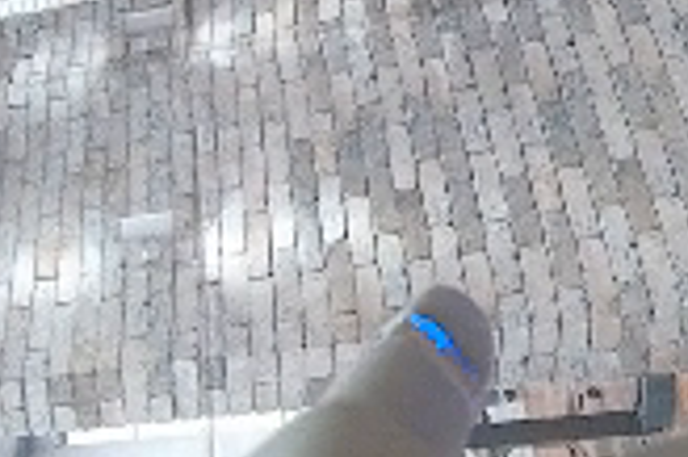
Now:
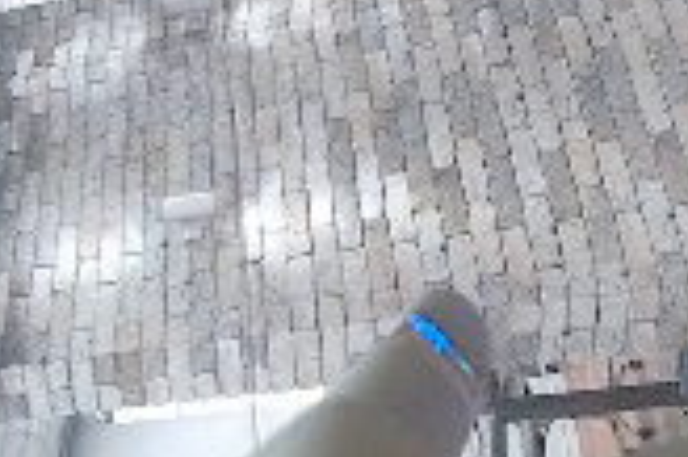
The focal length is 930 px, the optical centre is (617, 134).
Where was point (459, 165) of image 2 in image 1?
[421, 189]
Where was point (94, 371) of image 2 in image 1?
[48, 392]
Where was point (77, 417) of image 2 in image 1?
[31, 438]
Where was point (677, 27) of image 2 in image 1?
[640, 52]
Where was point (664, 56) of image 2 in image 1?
[627, 81]
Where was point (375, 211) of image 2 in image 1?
[337, 234]
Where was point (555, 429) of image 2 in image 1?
out of view
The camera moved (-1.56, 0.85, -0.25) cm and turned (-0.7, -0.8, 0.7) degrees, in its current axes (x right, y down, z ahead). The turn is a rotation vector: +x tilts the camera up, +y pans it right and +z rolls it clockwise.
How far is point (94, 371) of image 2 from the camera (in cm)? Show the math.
Same point in image 1: (48, 392)
Lens distortion: small, but non-square pixels can throw off triangulation
Depth by eye ≈ 65.7 cm
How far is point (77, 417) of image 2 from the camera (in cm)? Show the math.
Same point in image 1: (31, 438)
Lens distortion: small, but non-square pixels can throw off triangulation
Depth by eye ≈ 65.7 cm
